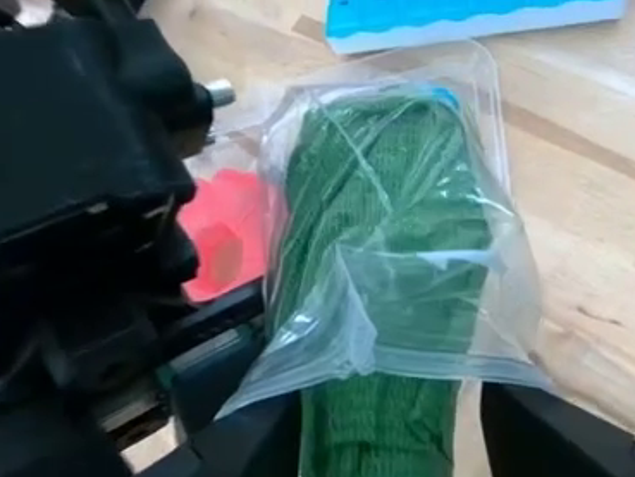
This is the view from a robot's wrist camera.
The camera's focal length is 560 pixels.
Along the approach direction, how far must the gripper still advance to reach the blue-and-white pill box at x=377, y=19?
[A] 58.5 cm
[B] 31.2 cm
[B] 31.2 cm
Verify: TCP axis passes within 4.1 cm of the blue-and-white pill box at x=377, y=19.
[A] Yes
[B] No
[B] No
